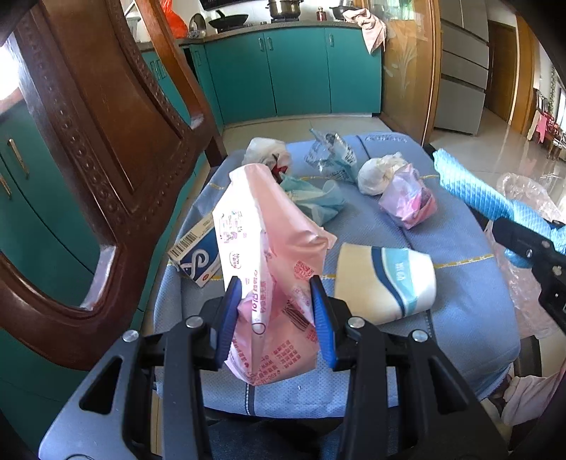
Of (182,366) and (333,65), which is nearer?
(182,366)

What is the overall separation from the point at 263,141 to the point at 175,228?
76.2 centimetres

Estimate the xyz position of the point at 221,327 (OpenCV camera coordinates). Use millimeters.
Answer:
(-20, 38, 76)

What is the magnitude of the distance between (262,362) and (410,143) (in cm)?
43.5

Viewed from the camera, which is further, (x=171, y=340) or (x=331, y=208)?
(x=331, y=208)

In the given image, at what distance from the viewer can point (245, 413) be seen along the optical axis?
13.1 centimetres

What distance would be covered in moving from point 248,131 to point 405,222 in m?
1.49

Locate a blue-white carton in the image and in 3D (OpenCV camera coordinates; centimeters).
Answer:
(196, 258), at (-7.9, 3.1, 21.2)

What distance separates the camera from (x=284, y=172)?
266 millimetres

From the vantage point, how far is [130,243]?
0.505 ft

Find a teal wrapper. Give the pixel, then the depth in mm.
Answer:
[314,201], 219 mm

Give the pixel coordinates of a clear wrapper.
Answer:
(328,151)

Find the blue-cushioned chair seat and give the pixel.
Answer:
(460, 289)

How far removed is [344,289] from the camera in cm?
15.8

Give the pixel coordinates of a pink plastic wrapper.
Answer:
[268, 247]

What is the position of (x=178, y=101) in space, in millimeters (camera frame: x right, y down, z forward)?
(-459, -610, 849)

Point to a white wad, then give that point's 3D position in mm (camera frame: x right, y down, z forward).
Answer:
[378, 173], at (128, -66, 238)

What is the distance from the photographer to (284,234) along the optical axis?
0.12 metres

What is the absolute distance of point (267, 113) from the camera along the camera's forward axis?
1490 millimetres

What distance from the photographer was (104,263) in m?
0.13

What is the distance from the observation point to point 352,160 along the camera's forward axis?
269mm

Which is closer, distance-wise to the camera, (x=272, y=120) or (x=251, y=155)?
(x=251, y=155)

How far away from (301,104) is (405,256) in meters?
1.58
